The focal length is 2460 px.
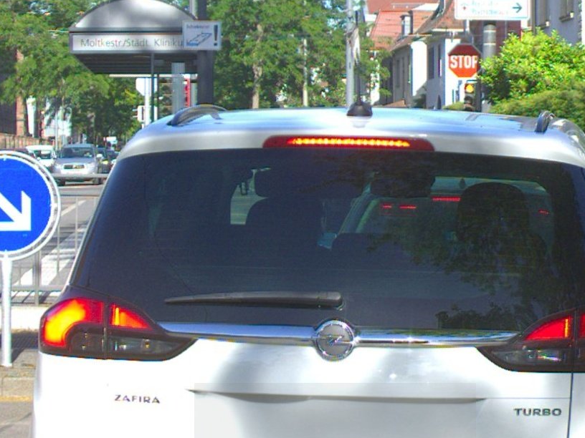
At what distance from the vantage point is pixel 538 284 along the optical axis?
628 cm

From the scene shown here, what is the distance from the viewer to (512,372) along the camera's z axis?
6.23 metres

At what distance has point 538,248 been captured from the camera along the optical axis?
629 cm

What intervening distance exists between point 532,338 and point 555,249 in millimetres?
237

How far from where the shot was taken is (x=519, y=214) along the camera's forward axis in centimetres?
631

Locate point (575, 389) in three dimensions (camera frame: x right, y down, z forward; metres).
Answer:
(0.72, 0.43, 6.22)

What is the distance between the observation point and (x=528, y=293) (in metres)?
6.22

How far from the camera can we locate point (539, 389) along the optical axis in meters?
6.23

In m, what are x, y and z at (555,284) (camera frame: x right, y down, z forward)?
(0.67, 0.17, 6.28)

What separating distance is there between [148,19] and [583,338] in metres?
25.5

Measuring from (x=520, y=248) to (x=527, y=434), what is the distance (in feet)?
1.54

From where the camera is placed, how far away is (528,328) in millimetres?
6277

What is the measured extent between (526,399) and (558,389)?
0.08 metres

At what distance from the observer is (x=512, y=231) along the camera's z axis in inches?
247

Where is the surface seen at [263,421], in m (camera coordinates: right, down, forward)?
(-0.08, 0.52, 6.38)

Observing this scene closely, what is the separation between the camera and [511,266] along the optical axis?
6219 millimetres
